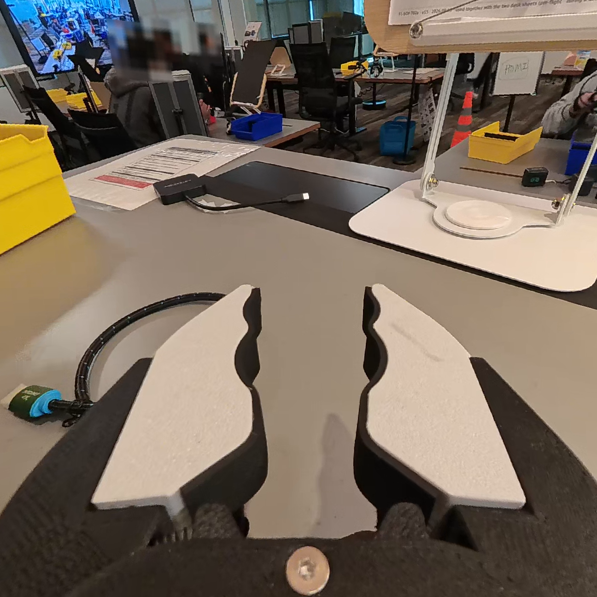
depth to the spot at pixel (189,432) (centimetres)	7.4
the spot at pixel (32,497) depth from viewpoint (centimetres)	6.3
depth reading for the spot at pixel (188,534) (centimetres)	6.5
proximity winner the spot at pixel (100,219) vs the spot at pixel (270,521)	spot at pixel (270,521)
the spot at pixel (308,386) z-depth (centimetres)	23.3
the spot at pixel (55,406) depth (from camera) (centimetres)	22.5
